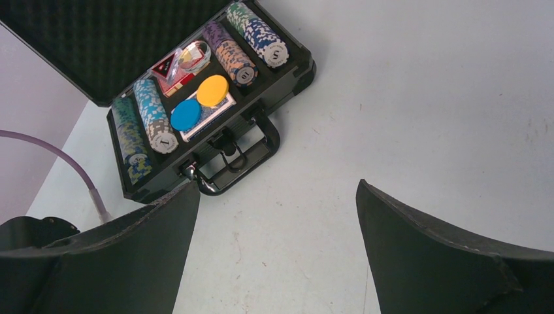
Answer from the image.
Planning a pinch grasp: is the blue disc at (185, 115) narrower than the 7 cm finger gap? yes
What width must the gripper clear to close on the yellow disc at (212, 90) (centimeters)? 5.0 cm
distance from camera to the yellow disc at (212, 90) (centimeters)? 40.1 cm
